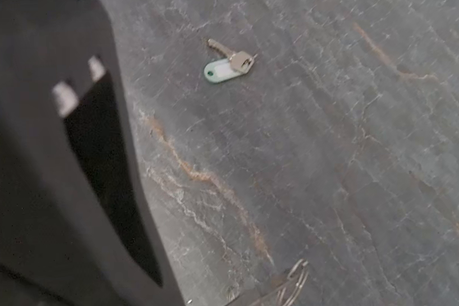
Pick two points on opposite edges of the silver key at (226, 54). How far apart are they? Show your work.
Real size ≈ 5.0 cm
Endpoints: (207, 45), (251, 66)
Apparent size = sqrt((251 - 207)^2 + (66 - 45)^2) = 49 px
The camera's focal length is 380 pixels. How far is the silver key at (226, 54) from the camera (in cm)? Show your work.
Depth = focal length * real size / apparent size = 380 * 5.0 / 49 = 38.8 cm
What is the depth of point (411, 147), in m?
0.399
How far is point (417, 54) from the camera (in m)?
0.438
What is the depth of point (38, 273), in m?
0.062
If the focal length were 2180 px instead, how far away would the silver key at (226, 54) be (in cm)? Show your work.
Depth = focal length * real size / apparent size = 2180 * 5.0 / 49 = 222.4 cm
